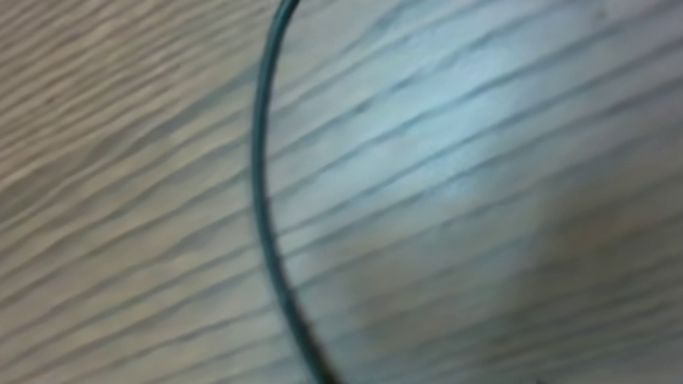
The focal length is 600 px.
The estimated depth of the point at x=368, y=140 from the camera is 7.0 in.
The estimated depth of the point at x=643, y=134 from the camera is 6.3 in.
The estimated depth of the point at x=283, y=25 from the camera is 7.2 in.
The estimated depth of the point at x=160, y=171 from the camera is 7.8 in.
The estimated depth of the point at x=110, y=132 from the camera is 7.9 in.
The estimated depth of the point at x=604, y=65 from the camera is 6.4 in.
